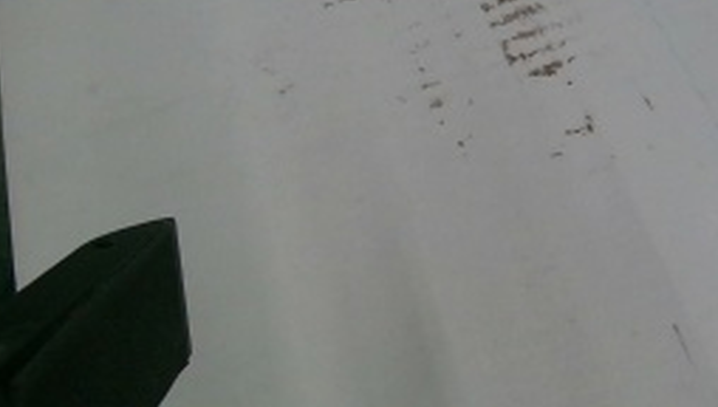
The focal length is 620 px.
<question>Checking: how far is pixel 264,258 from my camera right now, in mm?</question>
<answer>249mm</answer>
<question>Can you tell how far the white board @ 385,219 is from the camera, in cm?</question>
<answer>25cm</answer>
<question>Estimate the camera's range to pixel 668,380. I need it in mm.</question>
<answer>217mm</answer>
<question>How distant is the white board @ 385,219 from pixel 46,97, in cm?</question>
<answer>16cm</answer>
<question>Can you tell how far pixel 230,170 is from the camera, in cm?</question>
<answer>27cm</answer>
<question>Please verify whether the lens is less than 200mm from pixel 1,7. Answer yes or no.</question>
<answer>no</answer>
